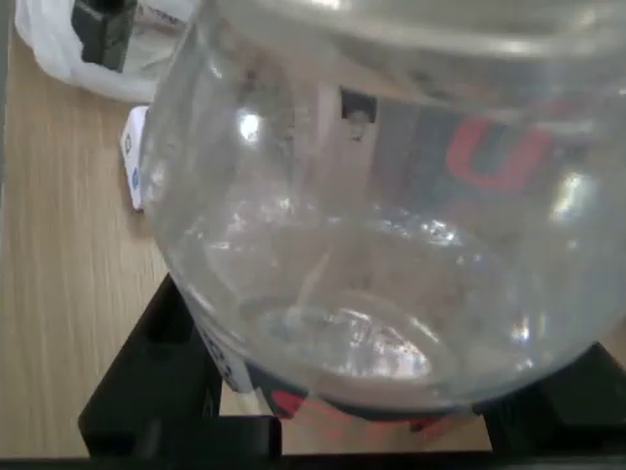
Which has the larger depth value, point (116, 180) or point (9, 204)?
point (116, 180)

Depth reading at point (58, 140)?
41.5 cm

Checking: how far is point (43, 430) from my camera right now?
28.4 cm

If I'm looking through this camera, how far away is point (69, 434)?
29.0 cm

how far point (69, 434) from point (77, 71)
35.5 cm

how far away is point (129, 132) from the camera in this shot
42.2 cm

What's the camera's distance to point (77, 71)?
43.8 cm

